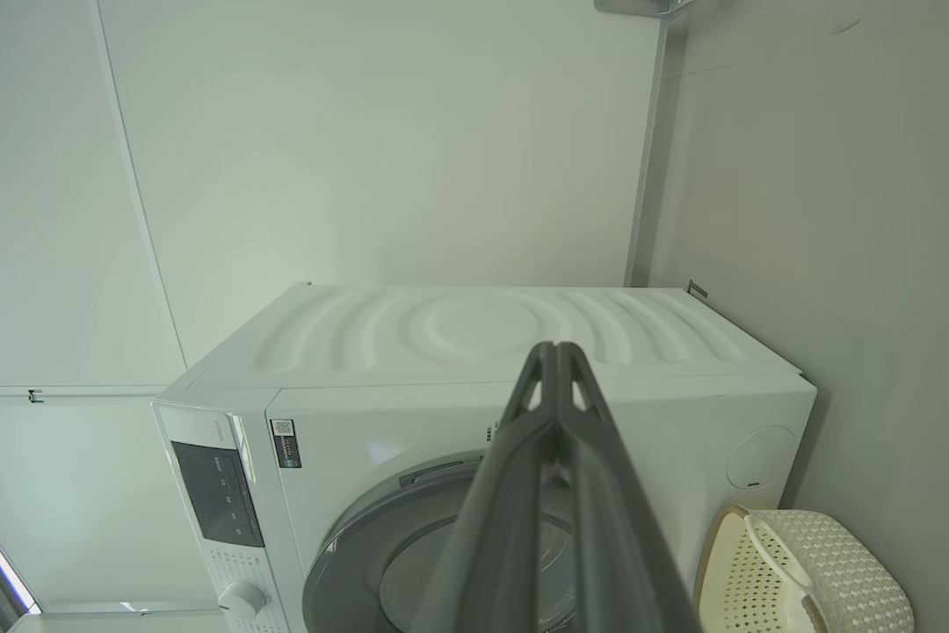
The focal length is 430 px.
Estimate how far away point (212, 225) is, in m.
0.892
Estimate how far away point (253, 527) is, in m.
0.534
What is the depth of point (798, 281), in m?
0.597
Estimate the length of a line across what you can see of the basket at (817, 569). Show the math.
Physical span: about 21.0 cm
Endpoints: (699, 569), (884, 569)
Apparent span = 884 - 699 = 185 px
